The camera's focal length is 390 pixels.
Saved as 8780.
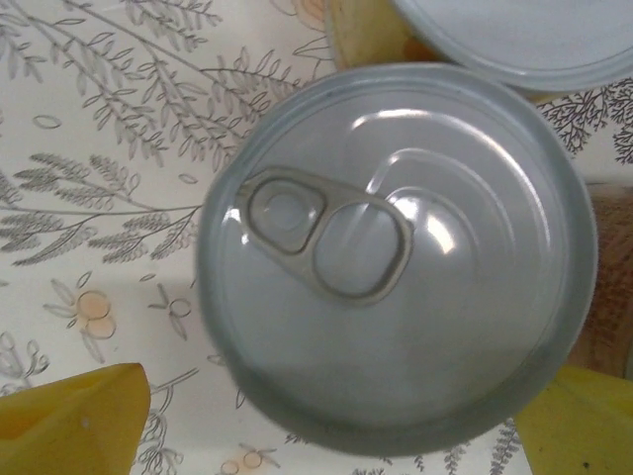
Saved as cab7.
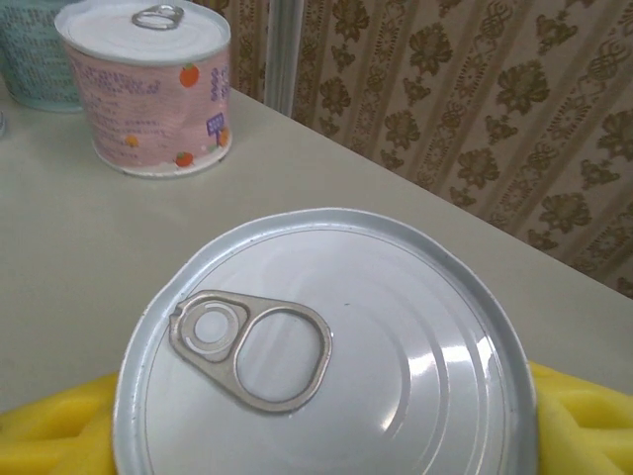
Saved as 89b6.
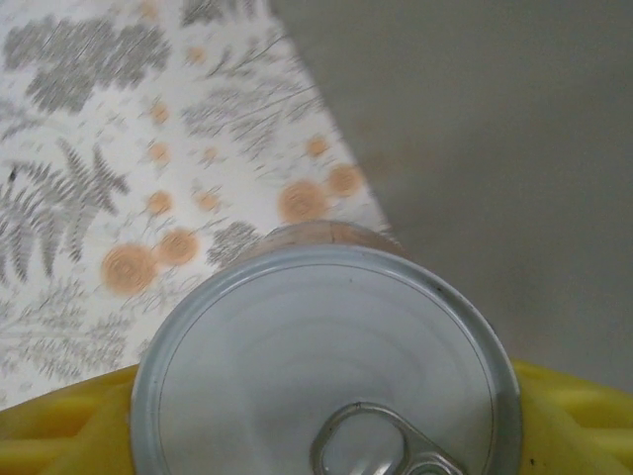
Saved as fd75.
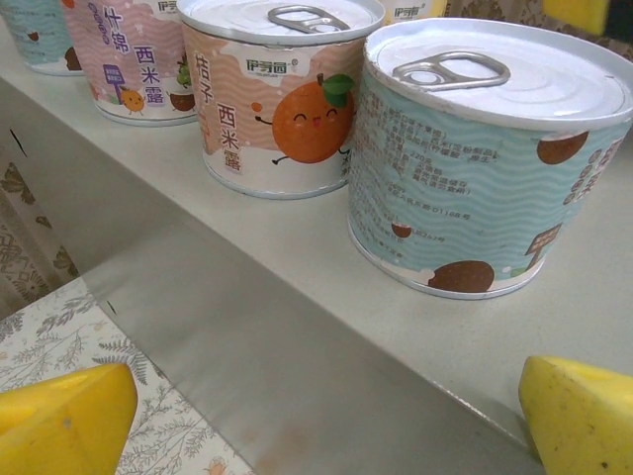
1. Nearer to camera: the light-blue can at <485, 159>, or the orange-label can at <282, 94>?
The light-blue can.
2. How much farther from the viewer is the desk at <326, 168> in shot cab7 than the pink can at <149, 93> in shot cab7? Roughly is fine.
60mm.
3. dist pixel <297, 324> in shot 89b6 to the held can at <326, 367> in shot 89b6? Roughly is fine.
9mm.
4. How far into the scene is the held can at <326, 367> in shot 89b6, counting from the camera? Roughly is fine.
70mm.
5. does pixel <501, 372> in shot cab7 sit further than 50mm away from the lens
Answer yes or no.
Yes.
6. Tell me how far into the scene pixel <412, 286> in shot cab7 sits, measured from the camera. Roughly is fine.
82mm.
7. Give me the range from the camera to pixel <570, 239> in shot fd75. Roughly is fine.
147mm.
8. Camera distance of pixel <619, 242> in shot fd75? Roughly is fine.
146mm.
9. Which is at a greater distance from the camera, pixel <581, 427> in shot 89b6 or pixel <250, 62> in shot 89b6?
Pixel <250, 62> in shot 89b6.
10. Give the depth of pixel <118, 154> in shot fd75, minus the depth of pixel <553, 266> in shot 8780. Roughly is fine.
101mm.
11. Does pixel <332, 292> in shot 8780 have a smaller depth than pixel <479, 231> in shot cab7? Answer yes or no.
Yes.
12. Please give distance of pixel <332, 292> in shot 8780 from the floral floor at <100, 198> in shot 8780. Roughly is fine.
95mm.
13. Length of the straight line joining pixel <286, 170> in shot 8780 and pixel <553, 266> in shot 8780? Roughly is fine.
53mm.
